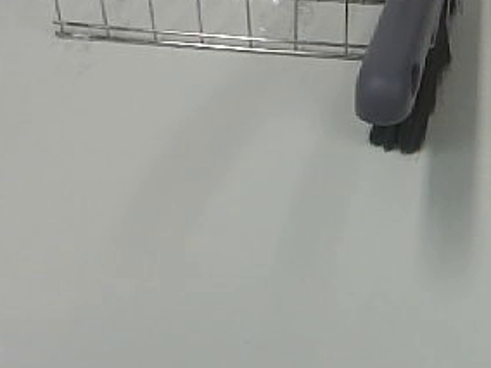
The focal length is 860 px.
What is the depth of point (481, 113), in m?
0.604
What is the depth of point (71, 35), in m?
0.666
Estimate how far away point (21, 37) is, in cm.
66.2
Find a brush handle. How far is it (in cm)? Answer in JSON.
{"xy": [410, 31], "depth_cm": 42.6}
